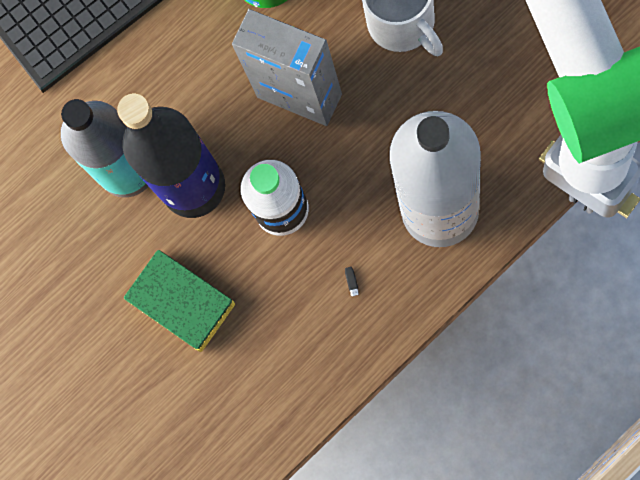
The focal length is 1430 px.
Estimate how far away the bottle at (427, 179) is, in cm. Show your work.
True size: about 8.5 cm
Endpoints: (394, 179), (479, 179)
Size in pixels = 479 - 394 = 85 px
Distance from the camera = focal length * true size / size in pixels = 1430 * 8.5 / 85 = 143.0 cm
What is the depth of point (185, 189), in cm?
152.7
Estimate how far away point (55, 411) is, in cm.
161.4
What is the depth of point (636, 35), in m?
1.635
